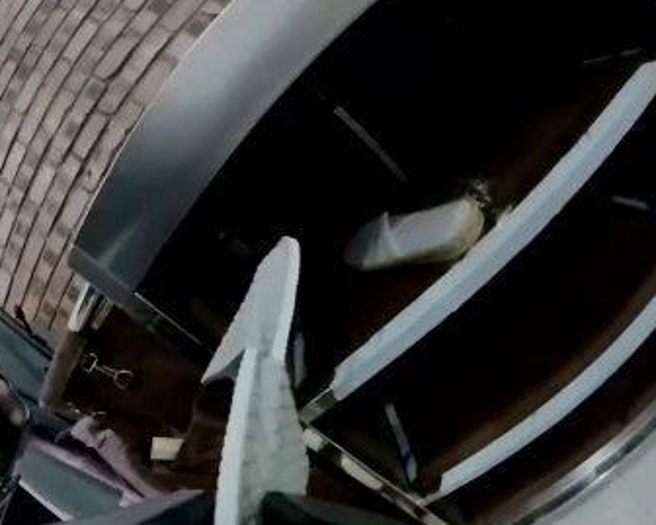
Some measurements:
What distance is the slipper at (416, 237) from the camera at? 38.1 cm
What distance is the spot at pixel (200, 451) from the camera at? 26.7 cm
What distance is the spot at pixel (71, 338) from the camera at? 24.1 cm
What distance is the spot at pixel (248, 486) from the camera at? 7.7 cm
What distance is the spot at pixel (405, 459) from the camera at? 47.8 cm
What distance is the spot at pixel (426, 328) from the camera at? 31.3 cm
